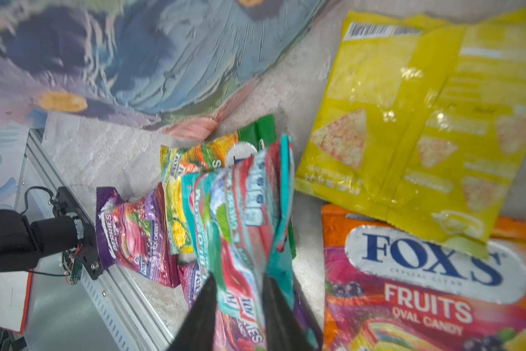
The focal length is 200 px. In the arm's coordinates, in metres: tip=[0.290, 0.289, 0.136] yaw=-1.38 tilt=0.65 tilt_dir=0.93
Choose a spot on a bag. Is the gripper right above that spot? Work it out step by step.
Bag: at (413, 295)
Spot straight below the gripper: (291, 227)
Offset right in the picture: about 0.090 m
Offset up in the picture: about -0.028 m
Picture right, in the arm's axes = (cos(yaw), sin(yaw)) = (cos(-1.38), sin(-1.38)) = (0.190, -0.982)
Picture up, in the arm's axes = (-sin(yaw), cos(yaw)) = (0.982, 0.190)
Move = offset right * picture right + offset up * picture up = 0.090 * (0.190, -0.982) + (-0.028) * (0.982, 0.190) = (-0.010, -0.094) m
New position = tip + move = (0.290, 0.289) + (-0.010, -0.094) = (0.280, 0.195) m
Length of the move = sqrt((-0.010)^2 + (-0.094)^2) = 0.095 m
Lined up (within 0.02 m)? 0.095 >= 0.02, so no
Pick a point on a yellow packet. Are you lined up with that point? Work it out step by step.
Yellow packet: at (423, 132)
Spot straight below the gripper: (291, 227)
Offset right in the picture: about 0.096 m
Offset up in the picture: about 0.078 m
Picture right, in the arm's axes = (cos(yaw), sin(yaw)) = (cos(-1.38), sin(-1.38)) = (0.190, -0.982)
Picture up, in the arm's axes = (-sin(yaw), cos(yaw)) = (0.982, 0.190)
Move = offset right * picture right + offset up * picture up = 0.096 * (0.190, -0.982) + 0.078 * (0.982, 0.190) = (0.095, -0.079) m
New position = tip + move = (0.290, 0.289) + (0.095, -0.079) = (0.385, 0.210) m
Length of the move = sqrt(0.095^2 + (-0.079)^2) = 0.124 m
Lined up (within 0.02 m)? 0.124 >= 0.02, so no
